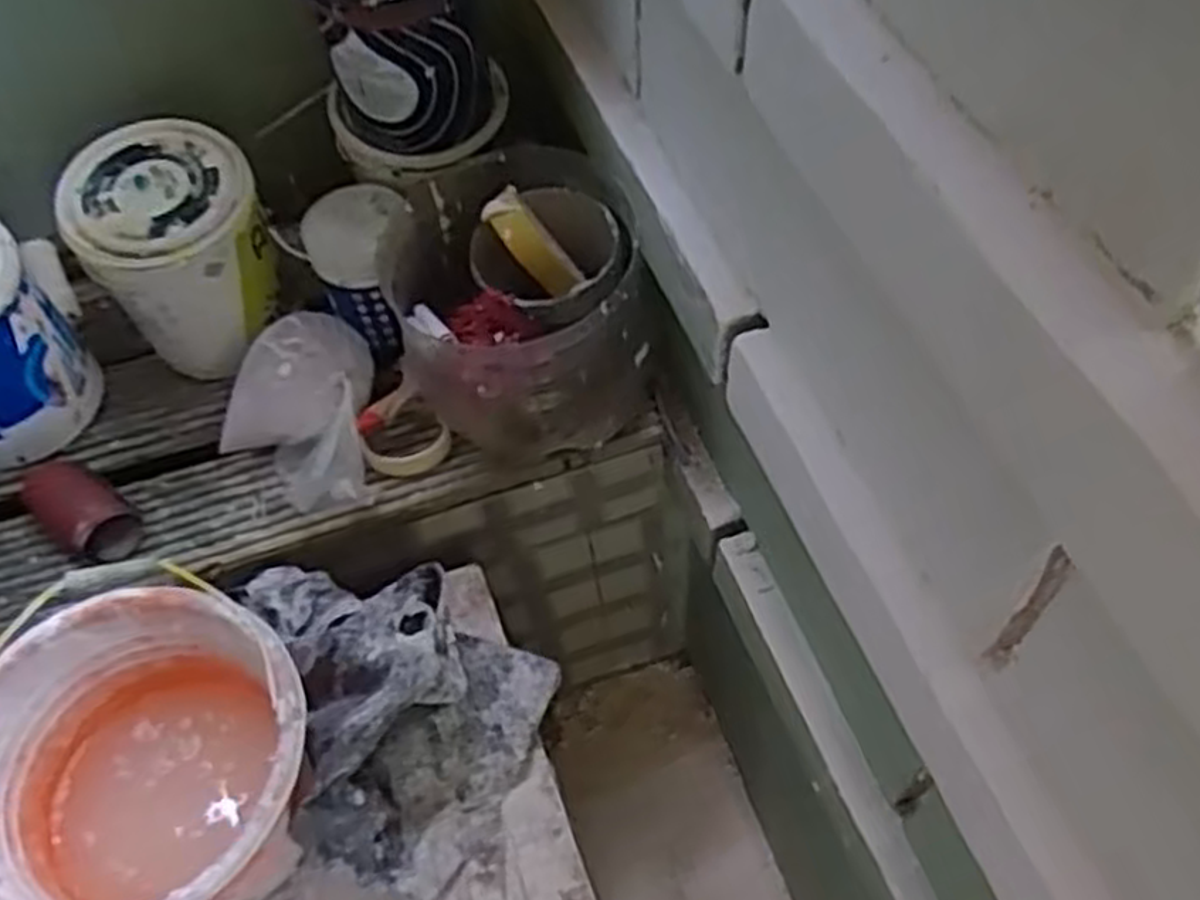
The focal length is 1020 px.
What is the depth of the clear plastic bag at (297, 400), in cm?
100.9
